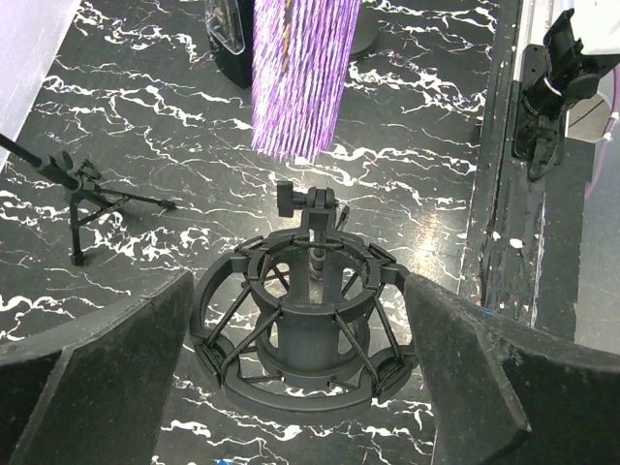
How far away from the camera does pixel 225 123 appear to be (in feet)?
1.927

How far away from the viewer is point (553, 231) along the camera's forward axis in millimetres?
528

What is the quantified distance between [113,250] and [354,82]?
1.454ft

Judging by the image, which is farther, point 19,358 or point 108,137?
point 108,137

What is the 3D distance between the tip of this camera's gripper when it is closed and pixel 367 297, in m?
0.053

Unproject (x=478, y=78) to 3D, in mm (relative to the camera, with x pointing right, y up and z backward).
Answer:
(276, 247, -592)

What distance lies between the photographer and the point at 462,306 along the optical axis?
105 mm

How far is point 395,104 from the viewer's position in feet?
1.922

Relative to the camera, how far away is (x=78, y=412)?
0.247 ft

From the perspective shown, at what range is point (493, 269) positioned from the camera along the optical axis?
0.522 meters

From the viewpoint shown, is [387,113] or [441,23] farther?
[441,23]

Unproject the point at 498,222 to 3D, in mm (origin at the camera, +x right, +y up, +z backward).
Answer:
(279, 19, -537)

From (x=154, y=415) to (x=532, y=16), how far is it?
2.552 feet

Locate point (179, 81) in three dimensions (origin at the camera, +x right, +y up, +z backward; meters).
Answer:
(-0.199, 0.249, -0.610)

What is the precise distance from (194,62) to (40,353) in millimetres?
641

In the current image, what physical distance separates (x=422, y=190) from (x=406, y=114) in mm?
125

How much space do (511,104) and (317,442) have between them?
22.18 inches

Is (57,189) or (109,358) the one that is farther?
(57,189)

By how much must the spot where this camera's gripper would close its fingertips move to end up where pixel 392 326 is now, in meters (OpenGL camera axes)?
(0.122, -0.103, -0.356)

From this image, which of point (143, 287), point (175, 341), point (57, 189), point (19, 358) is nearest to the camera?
point (19, 358)

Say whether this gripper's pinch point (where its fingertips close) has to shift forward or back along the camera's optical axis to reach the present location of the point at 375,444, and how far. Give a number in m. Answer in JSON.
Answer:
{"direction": "forward", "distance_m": 0.320}

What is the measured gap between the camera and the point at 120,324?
92mm

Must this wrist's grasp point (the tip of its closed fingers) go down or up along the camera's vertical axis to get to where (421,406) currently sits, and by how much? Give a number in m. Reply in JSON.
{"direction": "down", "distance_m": 0.199}

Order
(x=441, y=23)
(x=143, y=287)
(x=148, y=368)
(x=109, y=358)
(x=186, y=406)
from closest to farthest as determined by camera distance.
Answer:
(x=109, y=358) < (x=148, y=368) < (x=186, y=406) < (x=143, y=287) < (x=441, y=23)

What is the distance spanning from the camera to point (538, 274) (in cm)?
51.3

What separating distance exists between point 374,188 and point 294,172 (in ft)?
0.389

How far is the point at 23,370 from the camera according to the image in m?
0.060
